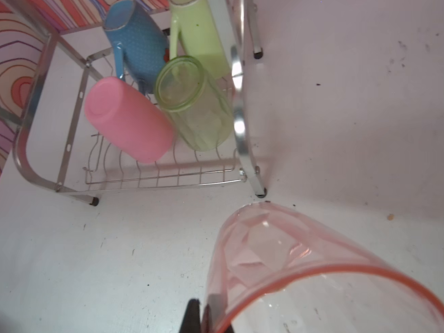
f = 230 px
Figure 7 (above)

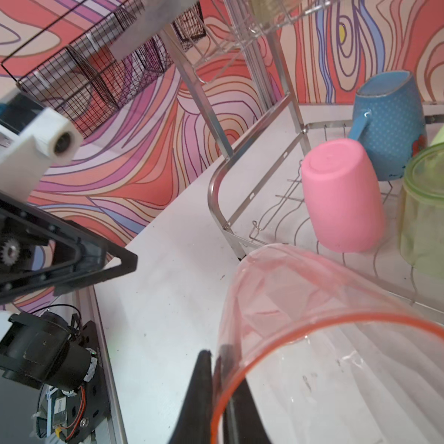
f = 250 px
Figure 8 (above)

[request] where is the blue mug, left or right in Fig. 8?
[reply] Right.
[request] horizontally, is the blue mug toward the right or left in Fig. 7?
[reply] Left.
